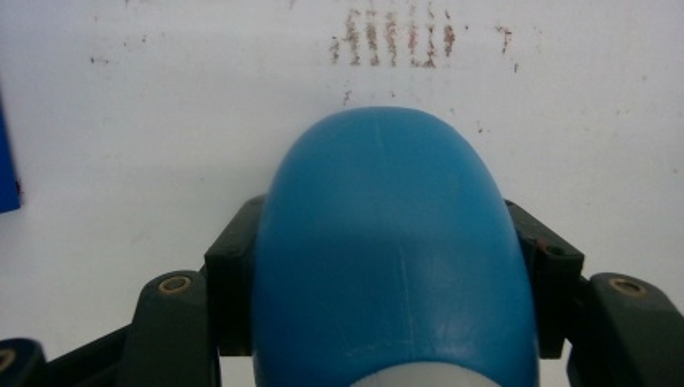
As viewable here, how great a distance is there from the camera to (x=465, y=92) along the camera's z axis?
210 mm

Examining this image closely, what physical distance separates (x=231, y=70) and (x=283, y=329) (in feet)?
0.571

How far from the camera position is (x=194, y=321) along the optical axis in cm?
6.1

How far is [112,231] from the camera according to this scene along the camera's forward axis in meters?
0.218

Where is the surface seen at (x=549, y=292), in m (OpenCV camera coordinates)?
(0.045, 0.021, 0.076)

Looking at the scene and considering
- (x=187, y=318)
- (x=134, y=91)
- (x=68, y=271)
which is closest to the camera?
(x=187, y=318)

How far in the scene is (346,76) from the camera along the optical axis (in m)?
0.205

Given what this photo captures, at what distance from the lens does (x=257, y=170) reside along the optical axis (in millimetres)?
214

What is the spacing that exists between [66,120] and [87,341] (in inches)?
5.73

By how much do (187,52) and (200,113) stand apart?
0.034 meters

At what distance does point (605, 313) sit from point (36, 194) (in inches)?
10.93

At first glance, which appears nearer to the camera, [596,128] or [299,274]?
[299,274]

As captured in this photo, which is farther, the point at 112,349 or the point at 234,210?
the point at 234,210

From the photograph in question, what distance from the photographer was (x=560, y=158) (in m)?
0.220

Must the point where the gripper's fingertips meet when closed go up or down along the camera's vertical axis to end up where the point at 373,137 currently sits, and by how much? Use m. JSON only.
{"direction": "up", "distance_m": 0.021}

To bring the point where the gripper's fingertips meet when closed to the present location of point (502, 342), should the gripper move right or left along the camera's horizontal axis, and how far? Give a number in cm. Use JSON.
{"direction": "right", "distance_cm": 2.0}

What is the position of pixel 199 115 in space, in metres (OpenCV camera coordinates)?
(-0.084, -0.046, 0.206)

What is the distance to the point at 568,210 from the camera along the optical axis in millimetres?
228

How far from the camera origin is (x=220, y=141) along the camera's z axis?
209mm

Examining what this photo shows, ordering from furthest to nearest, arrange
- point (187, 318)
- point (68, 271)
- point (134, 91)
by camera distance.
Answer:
point (68, 271)
point (134, 91)
point (187, 318)

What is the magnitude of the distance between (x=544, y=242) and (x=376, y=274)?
4.3cm

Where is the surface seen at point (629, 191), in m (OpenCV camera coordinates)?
(0.188, -0.002, 0.227)

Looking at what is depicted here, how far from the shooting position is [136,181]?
0.696ft

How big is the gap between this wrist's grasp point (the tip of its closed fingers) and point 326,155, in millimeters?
36

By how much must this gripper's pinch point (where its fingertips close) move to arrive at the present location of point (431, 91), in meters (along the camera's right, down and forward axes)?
(0.043, -0.069, 0.095)

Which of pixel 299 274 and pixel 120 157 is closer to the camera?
pixel 299 274

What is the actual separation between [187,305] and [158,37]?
0.186 metres
